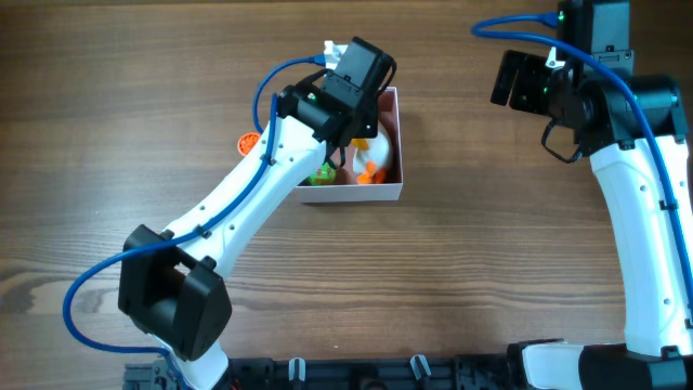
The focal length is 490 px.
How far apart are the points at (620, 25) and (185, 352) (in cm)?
50.6
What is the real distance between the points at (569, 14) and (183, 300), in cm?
45.0
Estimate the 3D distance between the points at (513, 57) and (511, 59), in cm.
0.3
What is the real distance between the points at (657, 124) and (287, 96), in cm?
34.6
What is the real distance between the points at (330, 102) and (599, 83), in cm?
25.6
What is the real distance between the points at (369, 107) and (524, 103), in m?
0.207
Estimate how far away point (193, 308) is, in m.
0.423
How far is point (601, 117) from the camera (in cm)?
43.1
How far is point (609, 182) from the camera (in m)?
0.441
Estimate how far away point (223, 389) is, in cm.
69.5
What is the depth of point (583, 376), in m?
0.486
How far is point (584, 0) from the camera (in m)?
0.468
